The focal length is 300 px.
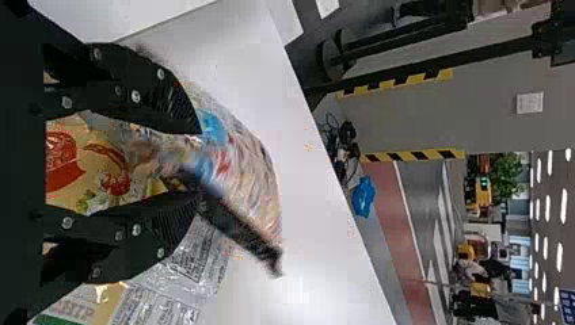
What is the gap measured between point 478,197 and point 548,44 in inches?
382.92

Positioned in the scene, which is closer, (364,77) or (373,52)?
(364,77)

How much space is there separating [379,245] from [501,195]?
29.350 feet

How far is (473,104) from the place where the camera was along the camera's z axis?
1888 mm

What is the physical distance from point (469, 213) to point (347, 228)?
1056.2 cm

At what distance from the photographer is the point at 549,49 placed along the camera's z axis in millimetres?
959

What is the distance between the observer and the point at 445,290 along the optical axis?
621.5 centimetres

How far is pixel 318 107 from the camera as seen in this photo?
2.03 meters

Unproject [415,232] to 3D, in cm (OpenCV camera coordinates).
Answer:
(177.6, 102.3, 422.1)

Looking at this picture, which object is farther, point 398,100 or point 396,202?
point 396,202

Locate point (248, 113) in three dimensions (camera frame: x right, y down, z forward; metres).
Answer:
(-0.057, -0.063, 0.386)

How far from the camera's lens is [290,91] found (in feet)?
1.56

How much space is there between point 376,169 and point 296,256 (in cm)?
255.0

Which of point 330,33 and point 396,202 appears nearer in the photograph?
point 330,33

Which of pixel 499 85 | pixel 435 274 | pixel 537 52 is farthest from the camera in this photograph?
pixel 435 274

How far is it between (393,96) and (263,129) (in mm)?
1921

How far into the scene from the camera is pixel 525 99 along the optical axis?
5.683 feet

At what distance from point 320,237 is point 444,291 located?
6.84 m

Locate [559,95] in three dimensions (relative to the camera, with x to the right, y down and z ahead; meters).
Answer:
(1.515, -0.374, 1.658)

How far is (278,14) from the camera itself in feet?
5.61

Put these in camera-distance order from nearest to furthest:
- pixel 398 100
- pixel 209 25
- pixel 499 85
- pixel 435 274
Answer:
pixel 209 25, pixel 499 85, pixel 398 100, pixel 435 274

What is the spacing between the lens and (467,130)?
6.516 ft

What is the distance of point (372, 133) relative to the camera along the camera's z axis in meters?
2.33
